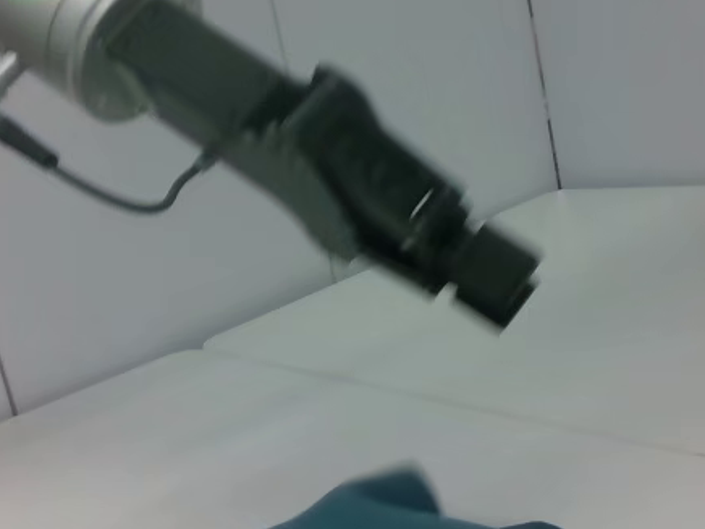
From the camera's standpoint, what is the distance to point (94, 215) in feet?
3.080

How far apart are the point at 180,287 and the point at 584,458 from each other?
21.11 inches

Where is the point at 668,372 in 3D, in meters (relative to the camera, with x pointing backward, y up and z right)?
(-0.662, -0.072, 0.210)

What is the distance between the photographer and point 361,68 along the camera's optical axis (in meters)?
1.158

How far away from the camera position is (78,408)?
863 mm

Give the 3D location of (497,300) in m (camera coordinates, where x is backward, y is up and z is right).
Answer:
(-0.418, -0.015, 0.061)

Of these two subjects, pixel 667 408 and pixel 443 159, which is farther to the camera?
pixel 443 159

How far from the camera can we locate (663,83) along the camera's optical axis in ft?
3.881

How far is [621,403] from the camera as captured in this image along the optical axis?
629mm

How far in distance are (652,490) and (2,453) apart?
0.521 m

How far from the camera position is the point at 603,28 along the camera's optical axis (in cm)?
122.8

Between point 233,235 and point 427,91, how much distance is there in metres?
0.339

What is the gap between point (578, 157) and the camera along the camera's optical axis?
1.316 m

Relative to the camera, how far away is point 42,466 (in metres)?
0.747

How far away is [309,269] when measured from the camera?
1.108 m

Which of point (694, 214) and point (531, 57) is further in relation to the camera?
point (531, 57)

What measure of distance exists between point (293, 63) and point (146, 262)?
29.3 centimetres

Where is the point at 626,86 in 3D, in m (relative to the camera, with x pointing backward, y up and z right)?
(-1.224, 0.221, 0.339)

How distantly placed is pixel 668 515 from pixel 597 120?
85.6 cm

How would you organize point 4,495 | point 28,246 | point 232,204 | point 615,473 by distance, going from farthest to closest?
point 232,204, point 28,246, point 4,495, point 615,473

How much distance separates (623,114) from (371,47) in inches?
13.12

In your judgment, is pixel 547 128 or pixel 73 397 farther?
pixel 547 128

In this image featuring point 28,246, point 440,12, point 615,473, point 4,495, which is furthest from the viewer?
point 440,12
